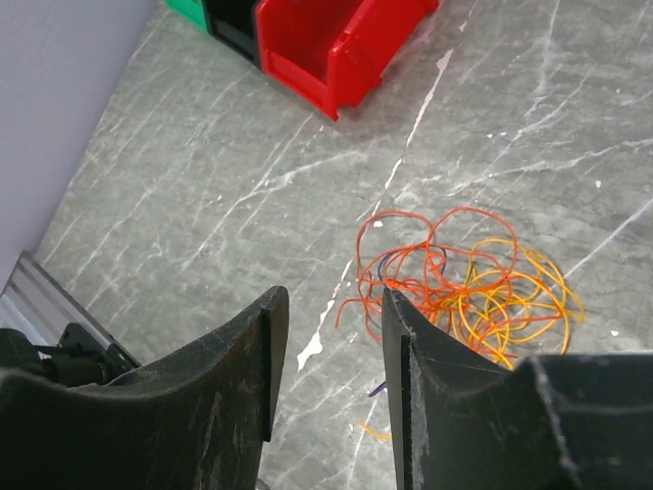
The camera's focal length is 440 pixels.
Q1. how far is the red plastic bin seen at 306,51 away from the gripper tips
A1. Roughly 40.7 centimeters.

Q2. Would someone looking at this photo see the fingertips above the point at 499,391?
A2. Yes.

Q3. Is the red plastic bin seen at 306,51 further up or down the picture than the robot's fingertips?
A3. Up.

